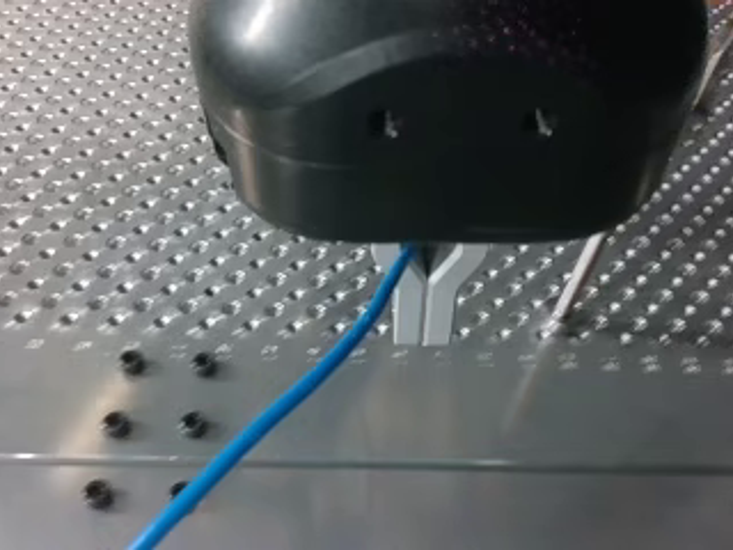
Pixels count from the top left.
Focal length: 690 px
Which is at a greater distance from the camera, pixel (532,264) or pixel (154,363)?
Answer: Pixel (532,264) is further away.
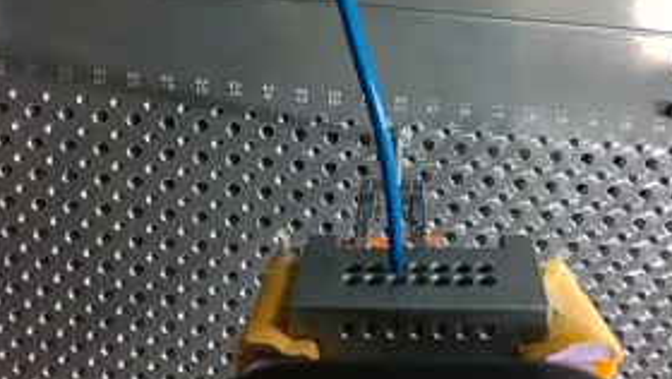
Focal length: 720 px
Which is at a greater distance from the camera, pixel (236,245) or pixel (498,13)?
Answer: Pixel (236,245) is further away.
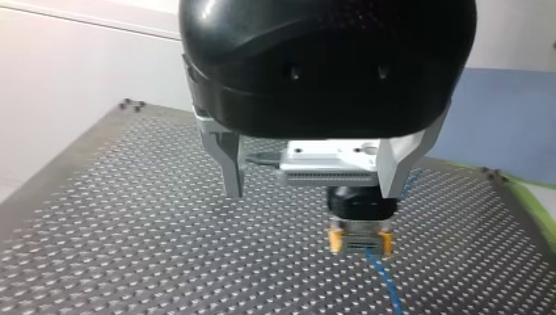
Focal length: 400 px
Which is at a greater distance from the camera, pixel (245,268) or pixel (163,82)?
Answer: Pixel (163,82) is further away.
